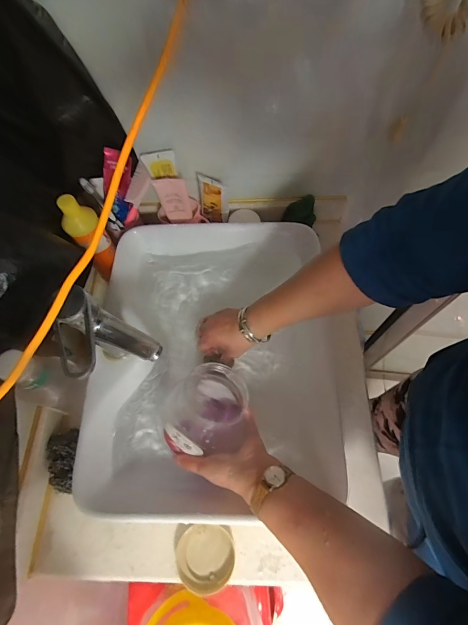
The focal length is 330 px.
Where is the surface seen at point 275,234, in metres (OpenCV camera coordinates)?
(0.074, -0.137, 0.584)

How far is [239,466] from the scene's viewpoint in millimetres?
387

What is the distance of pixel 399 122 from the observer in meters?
0.485

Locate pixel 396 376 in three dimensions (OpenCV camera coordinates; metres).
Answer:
(0.549, 0.216, 1.117)

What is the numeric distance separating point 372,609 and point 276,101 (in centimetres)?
61.2

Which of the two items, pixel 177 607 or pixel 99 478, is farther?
pixel 177 607

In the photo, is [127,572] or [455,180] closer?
[455,180]

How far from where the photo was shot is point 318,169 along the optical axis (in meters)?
0.613

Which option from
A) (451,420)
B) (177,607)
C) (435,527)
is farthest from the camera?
(177,607)

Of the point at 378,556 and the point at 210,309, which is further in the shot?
the point at 210,309

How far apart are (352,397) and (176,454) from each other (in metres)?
0.301

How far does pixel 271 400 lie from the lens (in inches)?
20.73

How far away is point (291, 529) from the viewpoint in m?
0.320

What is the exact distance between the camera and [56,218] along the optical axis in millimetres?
483

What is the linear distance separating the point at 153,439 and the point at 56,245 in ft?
1.027

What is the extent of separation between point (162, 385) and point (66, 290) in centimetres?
25.1

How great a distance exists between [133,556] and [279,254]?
1.727 ft

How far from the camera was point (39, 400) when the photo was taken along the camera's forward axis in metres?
0.425

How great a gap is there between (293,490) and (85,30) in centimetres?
66.0

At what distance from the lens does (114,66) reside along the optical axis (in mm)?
526

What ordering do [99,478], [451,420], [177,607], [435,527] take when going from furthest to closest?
1. [177,607]
2. [99,478]
3. [435,527]
4. [451,420]

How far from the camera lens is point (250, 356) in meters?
0.558

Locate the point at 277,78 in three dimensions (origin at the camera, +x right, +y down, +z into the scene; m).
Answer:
(0.064, -0.340, 0.481)
